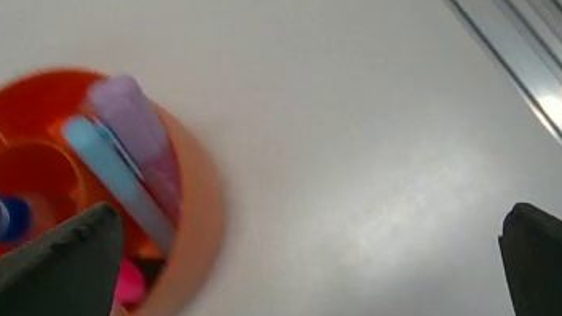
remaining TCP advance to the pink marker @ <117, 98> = 0.12 metres.
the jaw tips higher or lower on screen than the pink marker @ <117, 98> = Lower.
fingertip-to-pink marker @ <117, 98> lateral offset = Left 0.09 metres.
